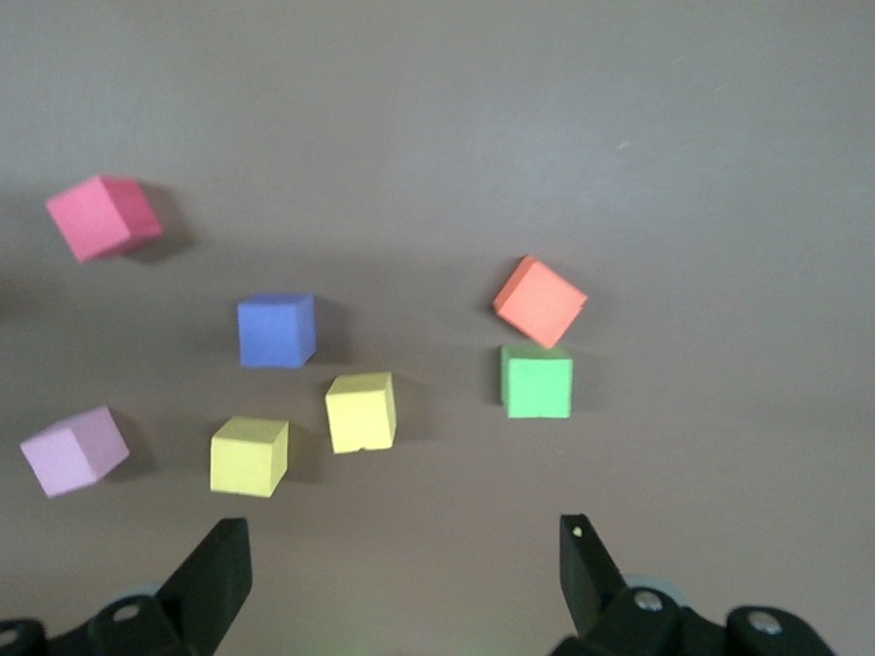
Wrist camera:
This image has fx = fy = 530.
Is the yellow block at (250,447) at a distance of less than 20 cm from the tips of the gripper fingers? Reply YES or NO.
NO.

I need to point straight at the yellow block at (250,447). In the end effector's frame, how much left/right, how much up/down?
Left 17.8 cm, down 10.2 cm.

